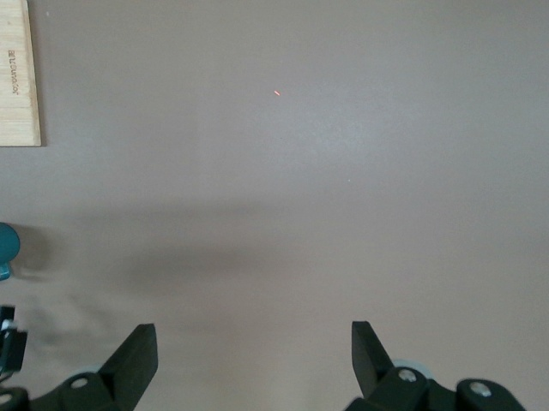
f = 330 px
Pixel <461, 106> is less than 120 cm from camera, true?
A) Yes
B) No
A
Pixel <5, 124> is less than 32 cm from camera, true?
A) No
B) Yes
A
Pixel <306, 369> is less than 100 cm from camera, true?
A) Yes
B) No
A
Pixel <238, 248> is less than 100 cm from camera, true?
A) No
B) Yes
B
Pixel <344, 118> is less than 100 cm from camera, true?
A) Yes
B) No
A
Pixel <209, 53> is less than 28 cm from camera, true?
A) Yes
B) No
B
